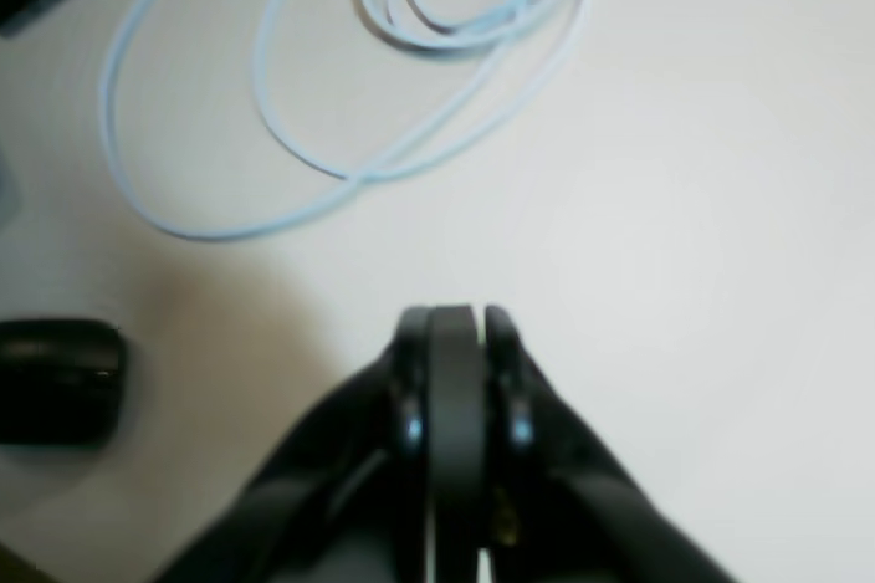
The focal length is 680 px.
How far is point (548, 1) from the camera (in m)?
0.287
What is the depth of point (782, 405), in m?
0.217
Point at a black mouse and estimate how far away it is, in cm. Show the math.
Pixel: (35, 381)
Opposite edges: (31, 446), (38, 319)
Span in the image = √((38 − 31)² + (446 − 319)²) = 127 px
Real span ≈ 6.2 cm
Distance from the camera = focal length × real span ÷ span in the image = 680 × 6.2 ÷ 127 = 33.2 cm
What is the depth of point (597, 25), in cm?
27.4
